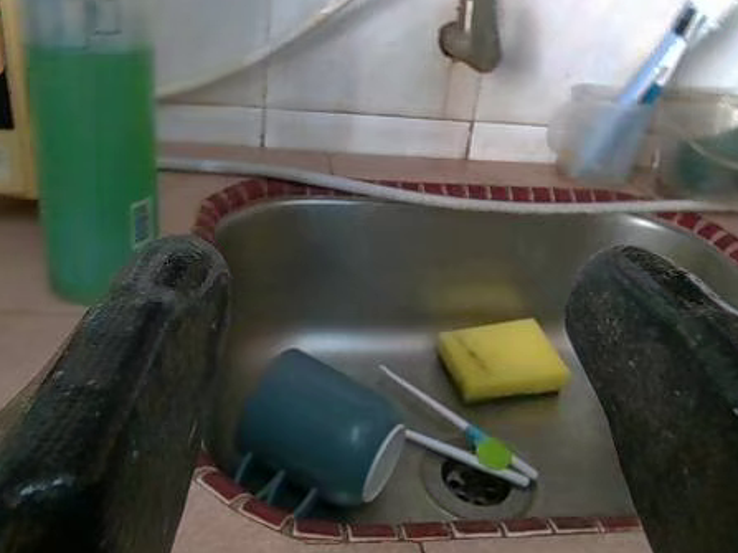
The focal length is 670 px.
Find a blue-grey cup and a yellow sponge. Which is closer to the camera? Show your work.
Blue-grey cup: pixel (317, 428), depth ≈ 43.1 cm
Yellow sponge: pixel (501, 357), depth ≈ 56.2 cm
Compare the depths: 43.1 < 56.2
Answer: blue-grey cup
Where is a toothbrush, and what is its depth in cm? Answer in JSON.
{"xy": [494, 453], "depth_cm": 49.6}
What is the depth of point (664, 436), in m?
0.077
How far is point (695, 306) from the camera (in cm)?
8.0
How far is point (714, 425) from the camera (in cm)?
6.8
